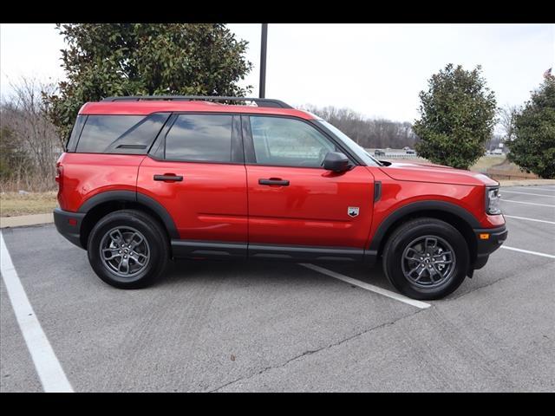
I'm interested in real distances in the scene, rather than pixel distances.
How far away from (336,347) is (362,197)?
1387 mm

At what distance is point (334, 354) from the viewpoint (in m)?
2.53

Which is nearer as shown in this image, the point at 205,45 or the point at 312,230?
the point at 312,230

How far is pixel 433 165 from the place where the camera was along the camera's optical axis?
3885mm

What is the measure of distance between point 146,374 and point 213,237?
60.0 inches

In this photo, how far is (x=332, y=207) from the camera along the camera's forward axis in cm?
336

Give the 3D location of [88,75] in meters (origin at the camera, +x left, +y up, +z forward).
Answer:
(3.40, 2.38, 6.43)

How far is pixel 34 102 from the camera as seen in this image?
1456 cm

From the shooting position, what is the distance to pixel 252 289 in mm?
3670

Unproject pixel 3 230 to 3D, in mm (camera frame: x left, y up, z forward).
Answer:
(4490, -363, 5855)

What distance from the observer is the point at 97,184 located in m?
3.55

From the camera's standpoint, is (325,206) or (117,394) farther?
(325,206)

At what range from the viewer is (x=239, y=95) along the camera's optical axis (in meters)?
7.60

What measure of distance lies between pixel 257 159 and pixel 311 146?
558mm

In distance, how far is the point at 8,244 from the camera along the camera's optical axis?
5.07 meters

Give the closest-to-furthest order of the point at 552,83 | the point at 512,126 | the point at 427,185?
the point at 427,185
the point at 552,83
the point at 512,126

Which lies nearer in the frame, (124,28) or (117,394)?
(117,394)

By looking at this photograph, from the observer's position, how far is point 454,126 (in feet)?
52.2

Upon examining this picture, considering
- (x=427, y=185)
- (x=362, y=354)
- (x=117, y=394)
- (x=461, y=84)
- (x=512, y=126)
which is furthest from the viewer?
(x=512, y=126)

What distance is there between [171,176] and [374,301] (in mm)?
2302

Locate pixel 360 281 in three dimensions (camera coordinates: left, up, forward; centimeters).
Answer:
(-91, -81, 392)

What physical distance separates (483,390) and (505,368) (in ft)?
1.15

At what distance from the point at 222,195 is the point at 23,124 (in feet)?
50.2
